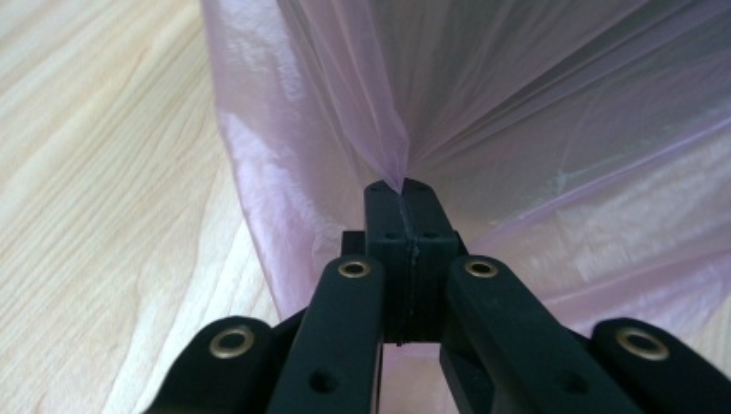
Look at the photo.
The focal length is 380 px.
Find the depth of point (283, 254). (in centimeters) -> 15.1 centimeters
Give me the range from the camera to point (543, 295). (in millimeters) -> 128 millimeters
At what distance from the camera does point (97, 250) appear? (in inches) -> 6.4 inches
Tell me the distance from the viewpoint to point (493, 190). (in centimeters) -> 16.0 centimeters
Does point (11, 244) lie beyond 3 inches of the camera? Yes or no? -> yes
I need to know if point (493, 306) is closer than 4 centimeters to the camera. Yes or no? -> no
